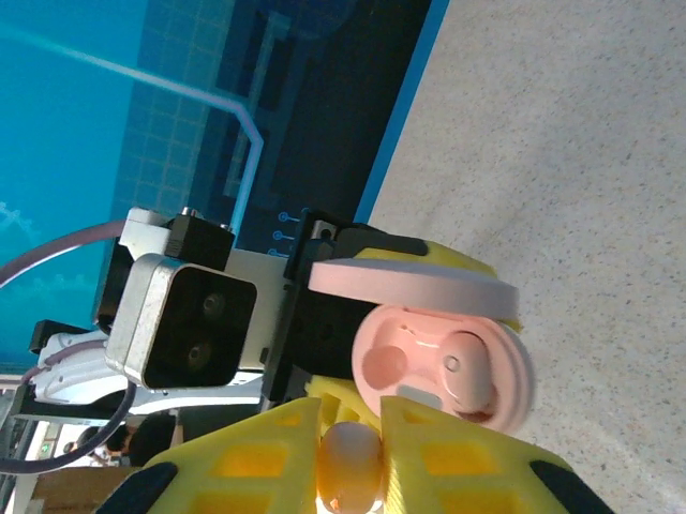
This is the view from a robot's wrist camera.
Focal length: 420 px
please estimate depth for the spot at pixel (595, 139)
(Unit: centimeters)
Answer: 38.7
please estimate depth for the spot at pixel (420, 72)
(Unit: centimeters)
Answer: 68.6
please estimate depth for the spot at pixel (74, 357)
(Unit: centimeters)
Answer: 37.7
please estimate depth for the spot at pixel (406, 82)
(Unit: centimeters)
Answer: 72.2
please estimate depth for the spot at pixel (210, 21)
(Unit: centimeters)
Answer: 61.8
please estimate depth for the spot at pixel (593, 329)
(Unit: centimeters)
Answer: 35.7
